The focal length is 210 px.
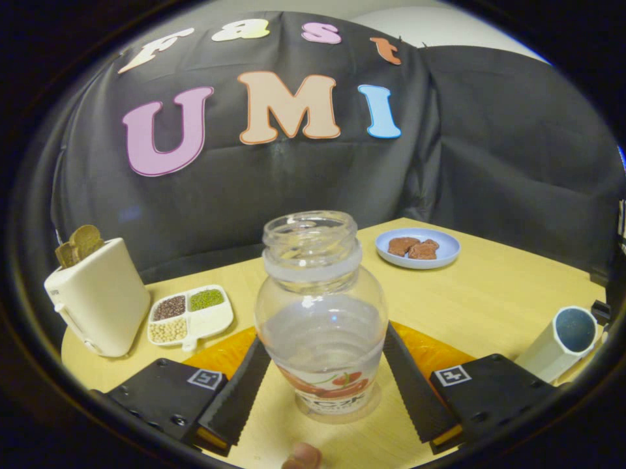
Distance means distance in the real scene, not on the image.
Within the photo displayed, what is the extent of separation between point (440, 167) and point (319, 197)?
29.40 inches

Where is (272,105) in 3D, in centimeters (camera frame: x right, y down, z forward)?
(-13.2, -44.5, 52.2)

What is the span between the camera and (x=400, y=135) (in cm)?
76.6

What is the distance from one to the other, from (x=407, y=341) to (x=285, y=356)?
7.1cm

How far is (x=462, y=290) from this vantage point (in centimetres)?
29.4

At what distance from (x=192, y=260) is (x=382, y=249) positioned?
541 millimetres

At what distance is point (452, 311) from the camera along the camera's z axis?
0.252 meters

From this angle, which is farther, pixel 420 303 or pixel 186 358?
pixel 420 303

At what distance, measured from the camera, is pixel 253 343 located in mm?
108

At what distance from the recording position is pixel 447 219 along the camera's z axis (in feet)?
3.239

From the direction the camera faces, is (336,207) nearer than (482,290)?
No

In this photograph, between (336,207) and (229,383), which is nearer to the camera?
(229,383)

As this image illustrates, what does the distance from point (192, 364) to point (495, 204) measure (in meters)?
1.179

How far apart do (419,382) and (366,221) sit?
76.7cm

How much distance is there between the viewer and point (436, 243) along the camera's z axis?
0.465 m

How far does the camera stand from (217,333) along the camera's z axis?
0.845 feet

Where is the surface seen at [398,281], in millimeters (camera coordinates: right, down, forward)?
(156, 99, 361)

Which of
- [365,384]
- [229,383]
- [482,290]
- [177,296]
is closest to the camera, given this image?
[229,383]

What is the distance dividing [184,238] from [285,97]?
57.0 centimetres

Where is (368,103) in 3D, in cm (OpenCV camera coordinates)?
(19.6, -58.9, 65.9)

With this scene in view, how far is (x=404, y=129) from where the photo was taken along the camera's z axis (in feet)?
2.521

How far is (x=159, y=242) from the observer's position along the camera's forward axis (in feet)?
1.667

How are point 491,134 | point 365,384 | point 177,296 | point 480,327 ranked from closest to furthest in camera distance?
point 365,384 → point 480,327 → point 177,296 → point 491,134
